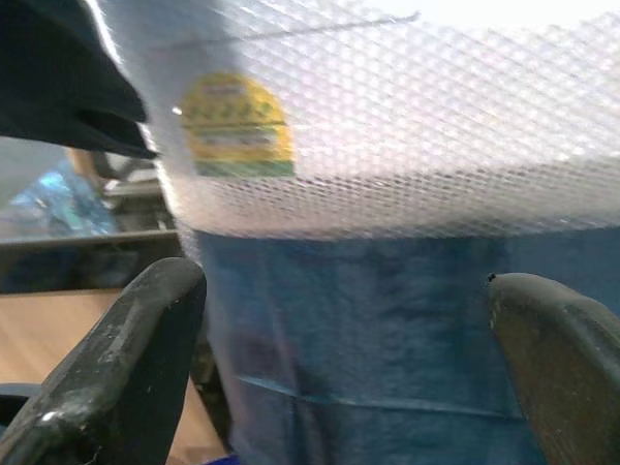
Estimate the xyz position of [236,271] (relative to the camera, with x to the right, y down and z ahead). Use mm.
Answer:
(-73, 38, 417)

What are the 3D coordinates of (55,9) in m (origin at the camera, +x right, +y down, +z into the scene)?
(-0.102, -0.089, 0.167)

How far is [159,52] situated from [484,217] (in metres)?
0.263

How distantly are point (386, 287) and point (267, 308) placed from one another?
127mm

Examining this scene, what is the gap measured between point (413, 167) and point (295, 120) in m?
0.092

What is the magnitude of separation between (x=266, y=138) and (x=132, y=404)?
26.1cm

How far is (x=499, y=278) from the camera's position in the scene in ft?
0.322

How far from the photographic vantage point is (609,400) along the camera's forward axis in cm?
6.0

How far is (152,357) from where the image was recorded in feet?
0.220

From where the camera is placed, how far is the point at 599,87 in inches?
10.12

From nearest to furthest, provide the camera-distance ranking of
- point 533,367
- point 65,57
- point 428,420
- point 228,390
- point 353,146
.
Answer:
1. point 533,367
2. point 65,57
3. point 353,146
4. point 428,420
5. point 228,390

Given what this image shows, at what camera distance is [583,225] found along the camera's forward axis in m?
0.324

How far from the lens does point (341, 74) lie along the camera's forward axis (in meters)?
0.269

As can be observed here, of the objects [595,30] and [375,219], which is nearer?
[595,30]

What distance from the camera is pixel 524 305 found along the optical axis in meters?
0.084

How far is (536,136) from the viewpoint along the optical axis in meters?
0.278

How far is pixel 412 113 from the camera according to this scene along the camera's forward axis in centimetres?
27.8

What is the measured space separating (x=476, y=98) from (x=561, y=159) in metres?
0.079

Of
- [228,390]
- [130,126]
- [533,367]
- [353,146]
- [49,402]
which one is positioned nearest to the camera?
[49,402]

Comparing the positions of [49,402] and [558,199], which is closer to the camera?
[49,402]

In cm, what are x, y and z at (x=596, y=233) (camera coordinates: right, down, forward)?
(22.8, 0.0, 32.9)

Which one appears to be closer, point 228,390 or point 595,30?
point 595,30

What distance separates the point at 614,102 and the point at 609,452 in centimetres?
27.4
